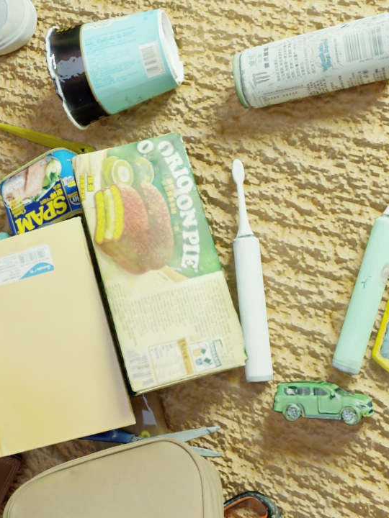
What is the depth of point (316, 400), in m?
0.59
